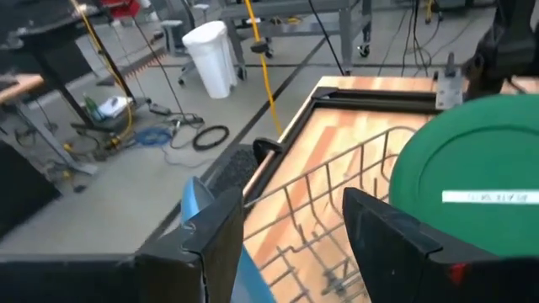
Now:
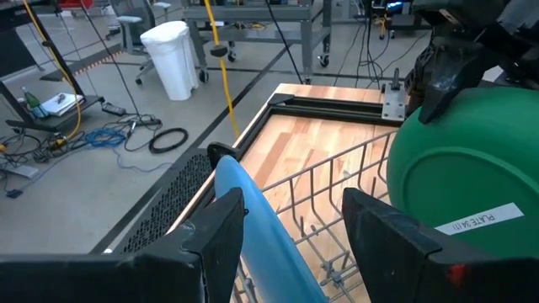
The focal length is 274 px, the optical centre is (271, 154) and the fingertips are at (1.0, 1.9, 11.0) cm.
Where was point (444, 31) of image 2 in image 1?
[521, 6]
